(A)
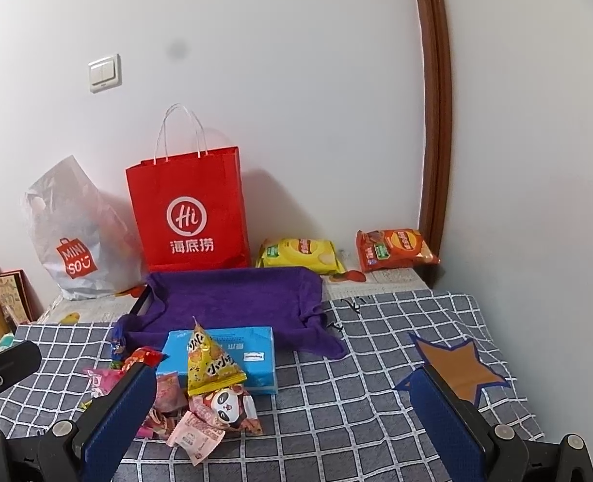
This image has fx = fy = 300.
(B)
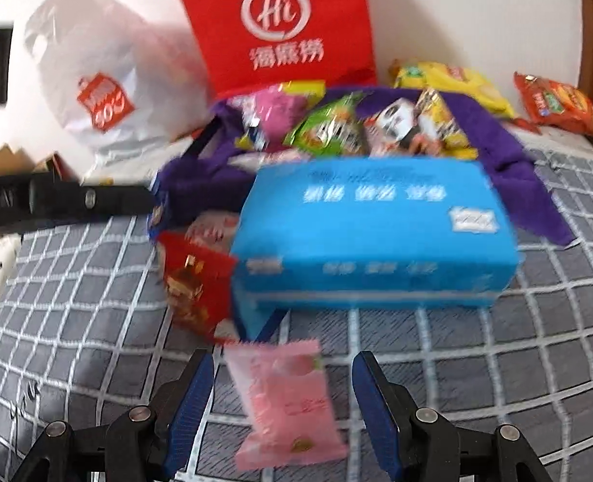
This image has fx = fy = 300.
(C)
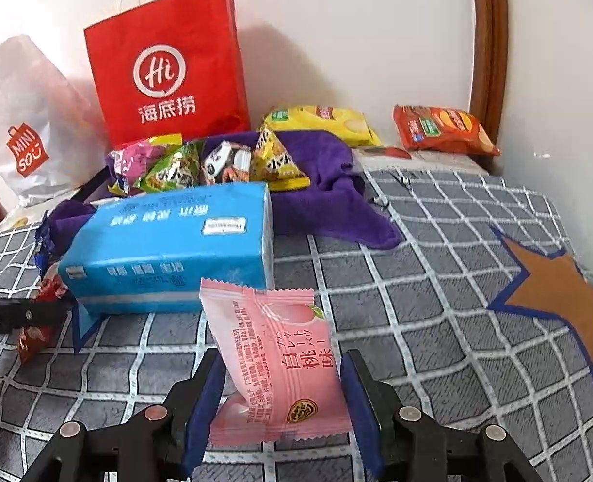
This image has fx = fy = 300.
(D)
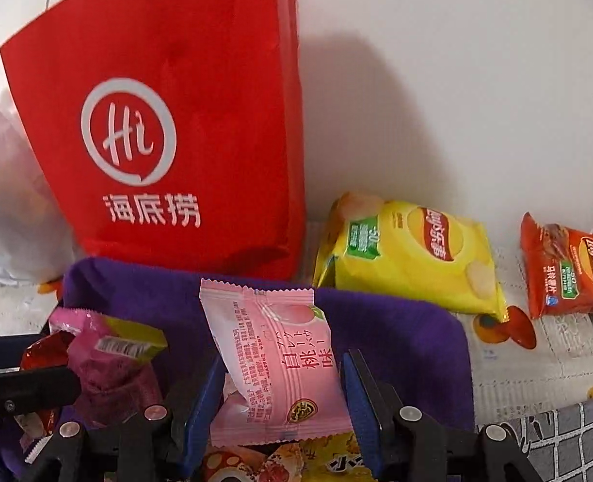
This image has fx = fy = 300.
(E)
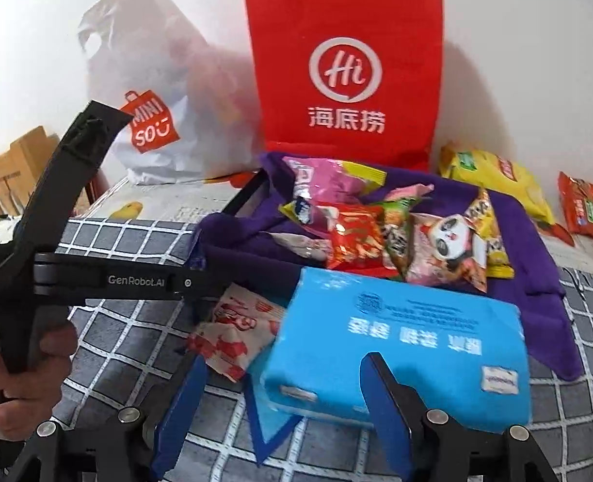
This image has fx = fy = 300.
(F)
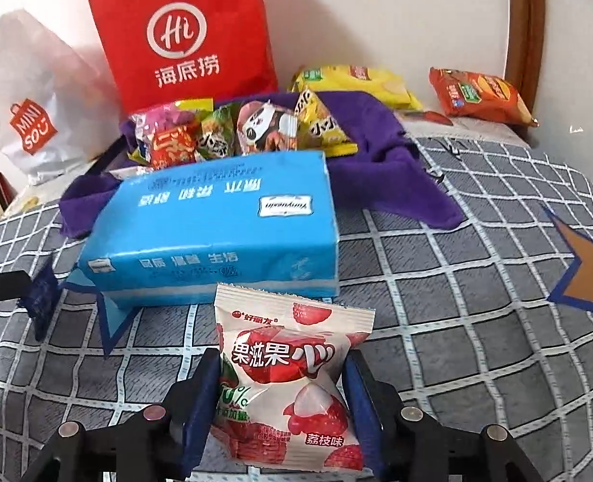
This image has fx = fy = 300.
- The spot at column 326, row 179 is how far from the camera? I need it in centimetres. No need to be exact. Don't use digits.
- Seventeen centimetres
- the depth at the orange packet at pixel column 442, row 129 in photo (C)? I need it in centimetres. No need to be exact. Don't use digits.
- Forty-five centimetres
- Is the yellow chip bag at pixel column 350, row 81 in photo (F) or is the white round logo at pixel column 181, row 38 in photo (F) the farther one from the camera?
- The yellow chip bag
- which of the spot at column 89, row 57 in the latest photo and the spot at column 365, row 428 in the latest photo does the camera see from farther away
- The spot at column 89, row 57 in the latest photo
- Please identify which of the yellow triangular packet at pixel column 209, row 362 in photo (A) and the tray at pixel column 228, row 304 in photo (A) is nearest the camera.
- The yellow triangular packet
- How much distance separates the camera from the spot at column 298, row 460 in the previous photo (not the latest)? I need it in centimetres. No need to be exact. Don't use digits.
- Fifteen centimetres
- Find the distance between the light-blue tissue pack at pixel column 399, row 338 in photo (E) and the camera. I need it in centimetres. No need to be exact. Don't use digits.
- Fifteen centimetres
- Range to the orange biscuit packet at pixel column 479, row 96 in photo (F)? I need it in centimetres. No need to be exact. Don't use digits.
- Thirty-seven centimetres
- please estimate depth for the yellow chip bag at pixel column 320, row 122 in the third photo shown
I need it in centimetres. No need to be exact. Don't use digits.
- Forty-four centimetres
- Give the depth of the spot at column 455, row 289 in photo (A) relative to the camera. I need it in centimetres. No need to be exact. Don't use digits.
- Sixty-seven centimetres
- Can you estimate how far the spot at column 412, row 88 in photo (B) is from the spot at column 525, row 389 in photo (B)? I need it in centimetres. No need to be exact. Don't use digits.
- Thirty-five centimetres
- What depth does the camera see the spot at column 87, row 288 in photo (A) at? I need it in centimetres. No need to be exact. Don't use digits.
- Fifty-six centimetres
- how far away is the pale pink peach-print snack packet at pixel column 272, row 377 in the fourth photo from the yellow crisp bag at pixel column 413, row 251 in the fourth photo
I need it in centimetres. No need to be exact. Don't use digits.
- Nineteen centimetres
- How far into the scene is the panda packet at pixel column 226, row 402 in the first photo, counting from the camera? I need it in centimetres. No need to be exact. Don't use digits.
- Twenty-nine centimetres
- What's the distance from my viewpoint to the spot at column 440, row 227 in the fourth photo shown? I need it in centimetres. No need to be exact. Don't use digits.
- Twenty-six centimetres
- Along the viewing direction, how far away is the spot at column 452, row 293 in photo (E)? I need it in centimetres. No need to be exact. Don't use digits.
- Seventeen centimetres
